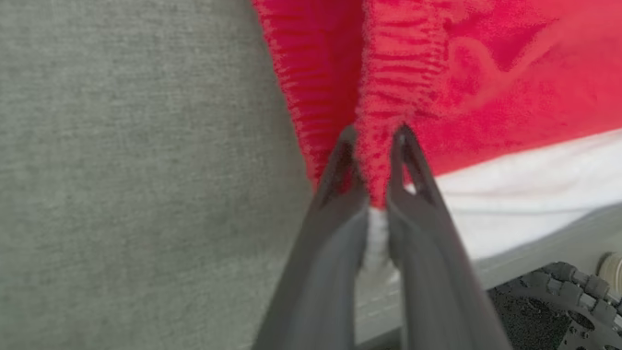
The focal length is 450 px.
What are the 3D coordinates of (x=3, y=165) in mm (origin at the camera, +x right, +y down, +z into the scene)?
(-70, -3, 115)

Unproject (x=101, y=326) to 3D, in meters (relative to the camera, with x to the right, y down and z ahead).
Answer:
(-0.050, 0.036, 0.124)

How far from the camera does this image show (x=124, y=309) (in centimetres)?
12.6

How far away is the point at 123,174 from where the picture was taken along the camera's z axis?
123mm

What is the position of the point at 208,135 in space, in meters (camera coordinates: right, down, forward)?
(-0.027, -0.011, 0.129)

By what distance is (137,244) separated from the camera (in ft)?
0.412

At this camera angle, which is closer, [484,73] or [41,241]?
[41,241]

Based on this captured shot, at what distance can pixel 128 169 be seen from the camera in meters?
0.124

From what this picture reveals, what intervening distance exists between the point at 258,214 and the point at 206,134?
0.087 ft

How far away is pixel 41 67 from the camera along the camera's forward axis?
0.115 meters

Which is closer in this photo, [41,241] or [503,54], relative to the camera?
[41,241]

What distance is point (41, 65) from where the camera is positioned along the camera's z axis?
0.115 metres

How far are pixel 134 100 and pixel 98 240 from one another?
3.5 cm

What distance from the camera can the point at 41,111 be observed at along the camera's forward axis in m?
0.117

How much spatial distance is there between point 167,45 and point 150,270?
0.190 feet

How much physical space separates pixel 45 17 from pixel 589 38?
0.177 m

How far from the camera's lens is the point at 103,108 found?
120 mm

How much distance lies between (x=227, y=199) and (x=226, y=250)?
1.4 cm

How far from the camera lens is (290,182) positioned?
0.137 m

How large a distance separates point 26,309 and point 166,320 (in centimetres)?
3.1

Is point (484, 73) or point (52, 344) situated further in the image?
point (484, 73)
